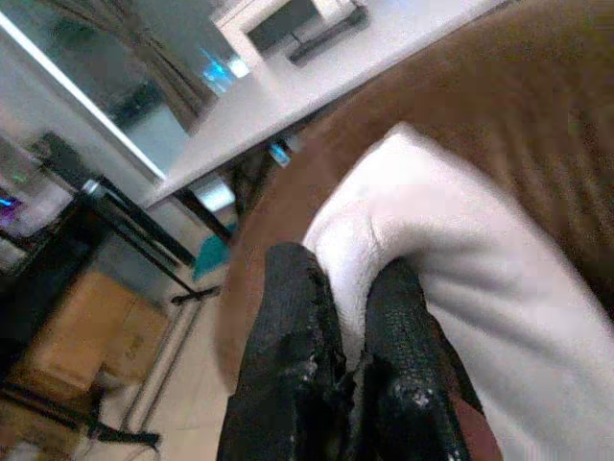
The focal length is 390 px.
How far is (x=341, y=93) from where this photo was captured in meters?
0.617

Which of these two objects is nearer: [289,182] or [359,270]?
[359,270]

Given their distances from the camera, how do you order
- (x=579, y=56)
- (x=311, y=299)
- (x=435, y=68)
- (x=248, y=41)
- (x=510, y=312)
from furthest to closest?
(x=248, y=41), (x=435, y=68), (x=579, y=56), (x=510, y=312), (x=311, y=299)

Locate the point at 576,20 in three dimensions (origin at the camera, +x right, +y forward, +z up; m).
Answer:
(0.269, 0.393, 0.209)

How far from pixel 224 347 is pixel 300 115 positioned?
0.389 m

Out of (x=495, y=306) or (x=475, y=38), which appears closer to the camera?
(x=495, y=306)

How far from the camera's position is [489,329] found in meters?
0.092

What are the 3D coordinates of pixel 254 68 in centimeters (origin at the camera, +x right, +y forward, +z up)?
(-17.1, 120.4, 49.2)

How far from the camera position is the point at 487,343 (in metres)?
0.092

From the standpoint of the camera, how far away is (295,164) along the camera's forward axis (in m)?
0.589

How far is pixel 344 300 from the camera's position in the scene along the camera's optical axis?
0.070 metres

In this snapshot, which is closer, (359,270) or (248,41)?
(359,270)

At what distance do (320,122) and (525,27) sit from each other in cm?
28.7

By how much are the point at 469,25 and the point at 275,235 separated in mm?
378

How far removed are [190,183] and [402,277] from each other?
0.786m

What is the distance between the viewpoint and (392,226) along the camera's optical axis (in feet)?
0.259

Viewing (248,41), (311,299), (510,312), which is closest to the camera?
(311,299)

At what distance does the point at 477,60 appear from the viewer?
452 millimetres

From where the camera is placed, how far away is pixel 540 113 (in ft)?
1.366

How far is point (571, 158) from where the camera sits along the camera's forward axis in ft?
1.347

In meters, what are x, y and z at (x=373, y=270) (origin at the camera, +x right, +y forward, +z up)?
(0.012, 0.073, -0.008)

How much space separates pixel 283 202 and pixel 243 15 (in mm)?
837

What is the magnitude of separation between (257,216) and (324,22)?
2.473 feet
